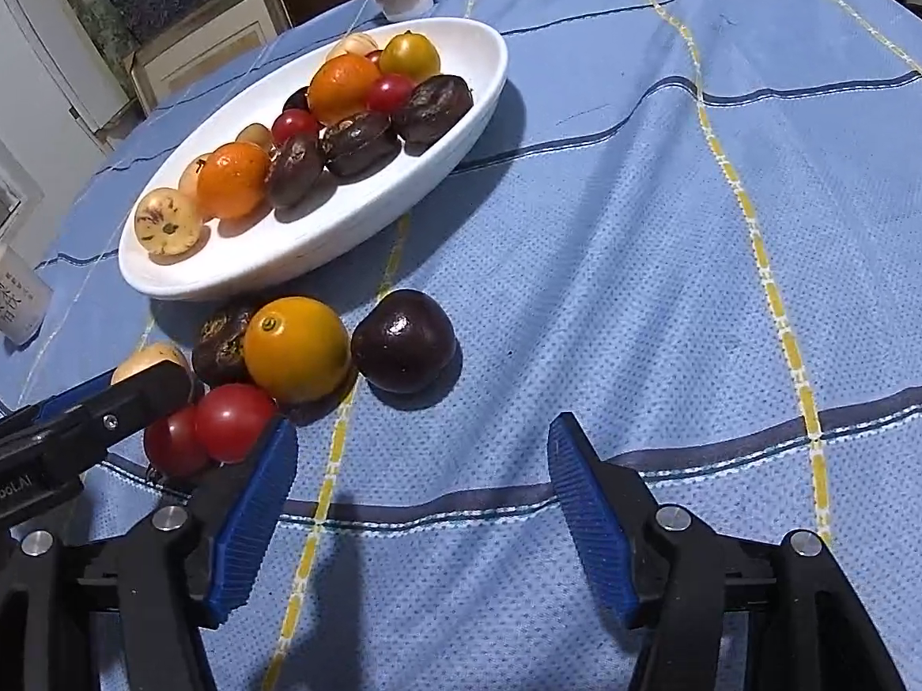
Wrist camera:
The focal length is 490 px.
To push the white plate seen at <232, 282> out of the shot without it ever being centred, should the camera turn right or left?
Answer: Right.
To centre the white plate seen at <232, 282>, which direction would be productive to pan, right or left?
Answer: Left.
